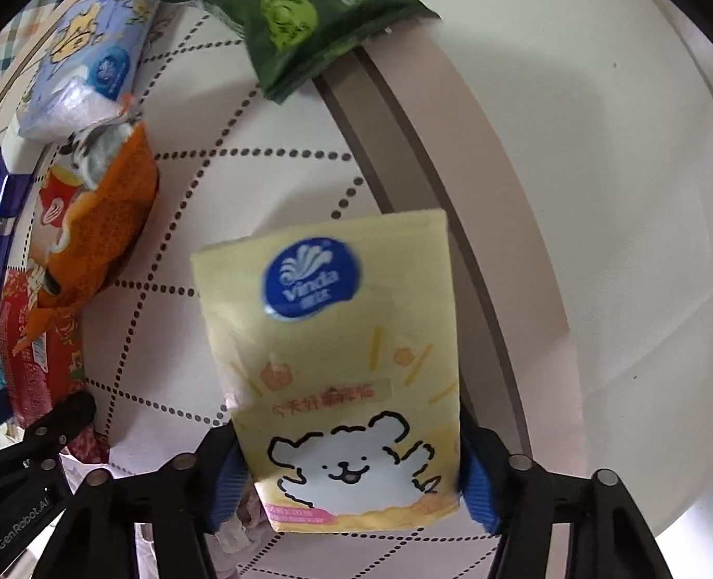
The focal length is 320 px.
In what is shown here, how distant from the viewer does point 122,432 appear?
117mm

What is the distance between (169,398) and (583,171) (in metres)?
0.19

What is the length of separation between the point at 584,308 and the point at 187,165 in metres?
0.16

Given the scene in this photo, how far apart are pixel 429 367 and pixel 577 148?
10.4cm

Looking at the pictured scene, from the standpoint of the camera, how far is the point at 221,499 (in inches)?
2.49

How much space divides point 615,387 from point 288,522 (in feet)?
0.50

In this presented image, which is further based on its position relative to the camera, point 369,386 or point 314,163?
point 314,163

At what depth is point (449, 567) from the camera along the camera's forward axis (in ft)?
0.39

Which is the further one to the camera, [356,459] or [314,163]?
[314,163]

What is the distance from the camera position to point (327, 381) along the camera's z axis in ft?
0.25

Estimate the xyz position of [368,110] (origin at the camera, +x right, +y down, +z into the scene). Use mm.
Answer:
(4, -61, 97)

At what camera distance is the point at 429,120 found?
9.6cm

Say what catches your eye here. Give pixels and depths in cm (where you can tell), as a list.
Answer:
- green bag [312, 18]
- pale blue tissue pack [88, 70]
- yellow tissue pack [338, 368]: 7.5 cm

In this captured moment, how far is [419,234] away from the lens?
71 millimetres

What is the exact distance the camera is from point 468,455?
0.08 metres

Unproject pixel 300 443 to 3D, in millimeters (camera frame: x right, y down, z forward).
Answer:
(-15, 41, 78)

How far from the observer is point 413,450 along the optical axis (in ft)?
0.26
